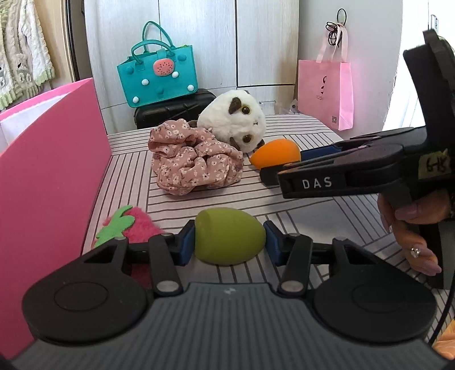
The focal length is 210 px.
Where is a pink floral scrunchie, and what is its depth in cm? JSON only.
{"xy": [196, 162], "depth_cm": 18.7}
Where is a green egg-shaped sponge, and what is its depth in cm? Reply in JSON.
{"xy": [229, 236], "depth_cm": 12.4}
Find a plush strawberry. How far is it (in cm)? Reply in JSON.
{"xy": [133, 226], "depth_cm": 12.8}
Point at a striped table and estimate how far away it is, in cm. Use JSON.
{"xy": [285, 204], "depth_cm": 19.3}
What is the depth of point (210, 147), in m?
0.210
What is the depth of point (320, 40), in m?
0.785
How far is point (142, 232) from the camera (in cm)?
12.6
